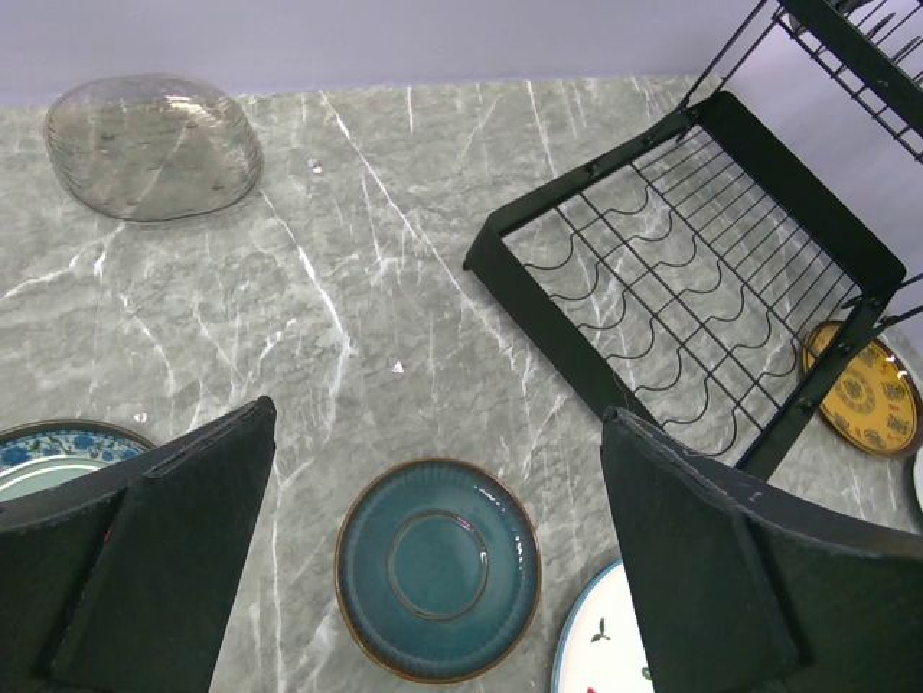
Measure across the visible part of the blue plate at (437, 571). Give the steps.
Actual size ~ 14.1 cm
Edge pixels: (335, 571), (540, 571)
Size in pixels = 540 - 335 = 205 px
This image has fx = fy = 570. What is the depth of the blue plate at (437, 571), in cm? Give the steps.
Distance = focal length * actual size / size in pixels = 570 * 14.1 / 205 = 39.2 cm
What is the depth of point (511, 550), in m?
0.395
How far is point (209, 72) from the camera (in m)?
0.477
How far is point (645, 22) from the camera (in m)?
0.639
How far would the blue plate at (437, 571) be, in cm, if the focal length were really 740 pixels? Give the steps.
Distance = focal length * actual size / size in pixels = 740 * 14.1 / 205 = 50.9 cm
